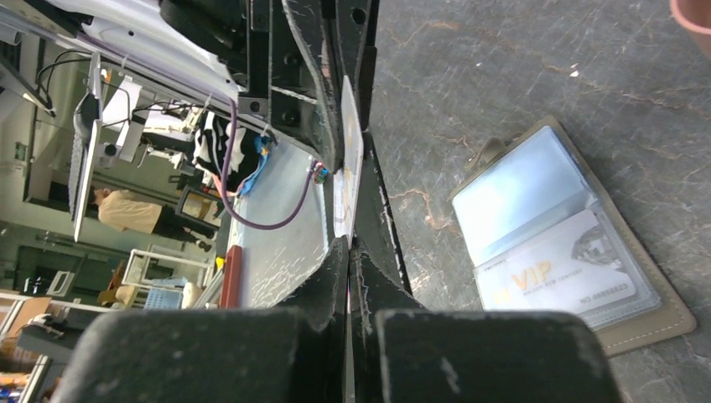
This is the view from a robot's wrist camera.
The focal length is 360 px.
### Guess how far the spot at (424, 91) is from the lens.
42.6 centimeters

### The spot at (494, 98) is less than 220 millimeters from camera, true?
No

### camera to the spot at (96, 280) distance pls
463.7 centimeters

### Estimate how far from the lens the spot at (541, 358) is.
3.0 centimeters

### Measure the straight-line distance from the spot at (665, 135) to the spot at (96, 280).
574.6 centimeters

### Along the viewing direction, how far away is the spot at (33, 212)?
440.7 centimeters

